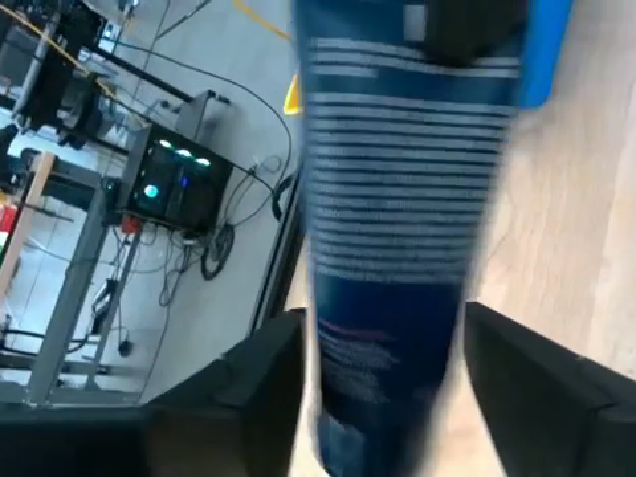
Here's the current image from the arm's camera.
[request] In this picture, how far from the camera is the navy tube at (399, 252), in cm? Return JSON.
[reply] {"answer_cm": 7.8}
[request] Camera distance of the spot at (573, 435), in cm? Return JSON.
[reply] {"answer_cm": 6.0}
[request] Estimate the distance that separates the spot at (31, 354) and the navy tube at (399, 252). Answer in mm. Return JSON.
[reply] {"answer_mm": 3203}
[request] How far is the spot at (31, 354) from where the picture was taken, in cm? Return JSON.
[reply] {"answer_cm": 266.9}
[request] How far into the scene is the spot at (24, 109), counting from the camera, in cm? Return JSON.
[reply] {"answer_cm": 222.6}
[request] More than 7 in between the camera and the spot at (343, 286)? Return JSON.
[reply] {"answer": false}
